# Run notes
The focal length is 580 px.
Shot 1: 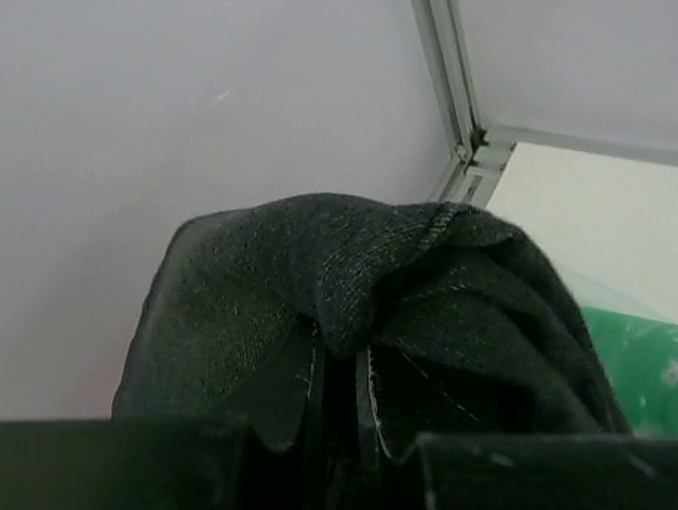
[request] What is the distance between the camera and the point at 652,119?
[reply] It's roughly 519 mm from the lens.
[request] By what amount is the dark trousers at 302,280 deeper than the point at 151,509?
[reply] Approximately 87 mm.
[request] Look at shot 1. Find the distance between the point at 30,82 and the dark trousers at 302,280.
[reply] Looks like 219 mm.
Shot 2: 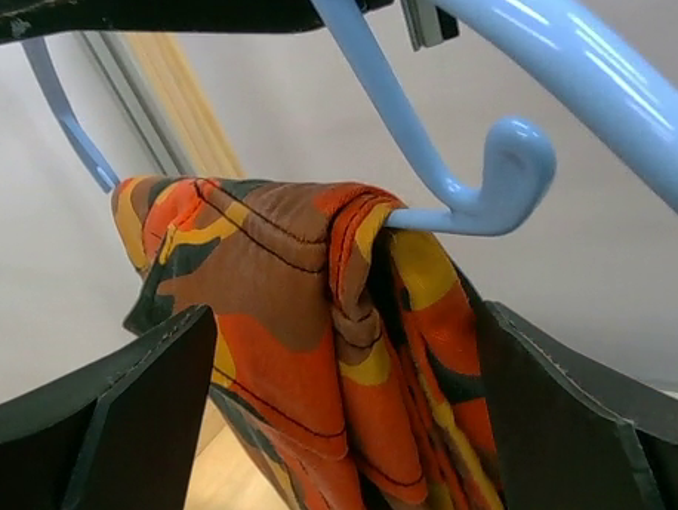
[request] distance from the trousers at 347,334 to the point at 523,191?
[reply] It's about 59 mm.
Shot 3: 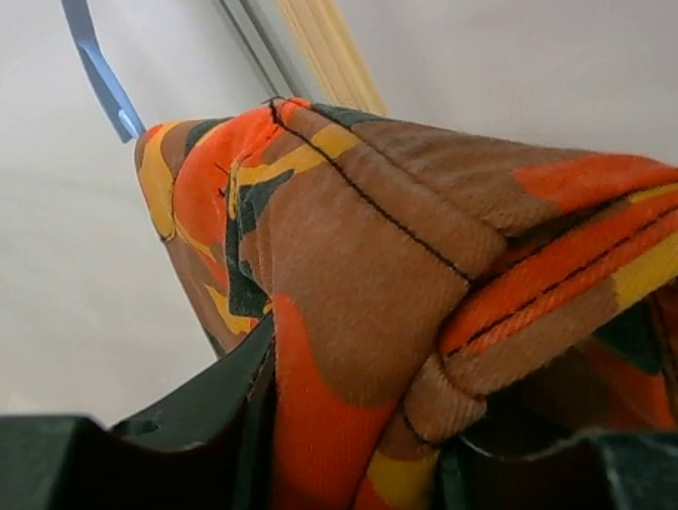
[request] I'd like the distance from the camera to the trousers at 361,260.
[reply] Depth: 89 mm.
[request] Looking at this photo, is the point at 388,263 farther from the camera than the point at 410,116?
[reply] nope
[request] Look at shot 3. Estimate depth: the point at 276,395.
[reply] It's roughly 92 mm from the lens.
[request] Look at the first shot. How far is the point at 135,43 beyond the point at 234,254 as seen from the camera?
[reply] 167 mm more distance.
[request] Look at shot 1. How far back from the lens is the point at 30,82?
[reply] 267 mm or so.
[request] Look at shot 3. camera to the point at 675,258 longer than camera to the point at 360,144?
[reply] nope
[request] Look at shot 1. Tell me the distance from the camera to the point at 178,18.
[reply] It's about 323 mm away.
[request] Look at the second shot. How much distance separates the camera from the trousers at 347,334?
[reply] 142 mm, roughly.
